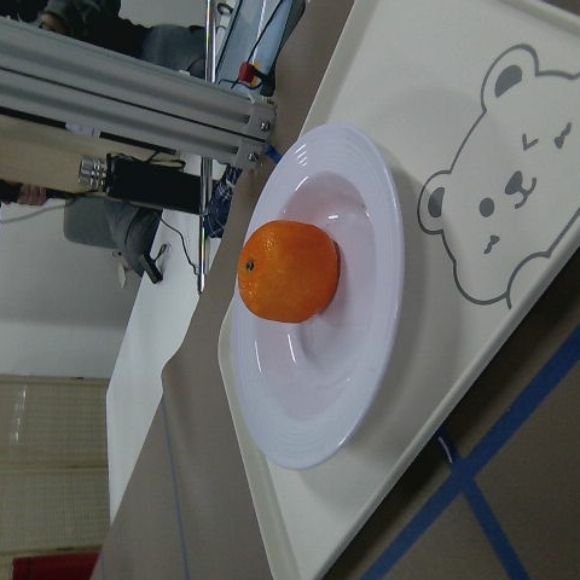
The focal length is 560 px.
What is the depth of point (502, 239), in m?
0.262
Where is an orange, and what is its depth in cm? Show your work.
Pixel: (290, 259)
Edge pixels: (288, 220), (288, 322)
Apparent span = 322 - 220 = 102 px
Real span ≈ 6.9 cm
Distance = focal length * real span / apparent span = 560 * 6.9 / 102 = 37.9 cm
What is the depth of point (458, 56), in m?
0.307
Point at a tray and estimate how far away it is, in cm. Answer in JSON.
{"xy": [510, 114], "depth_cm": 26.9}
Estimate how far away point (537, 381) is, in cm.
23.8
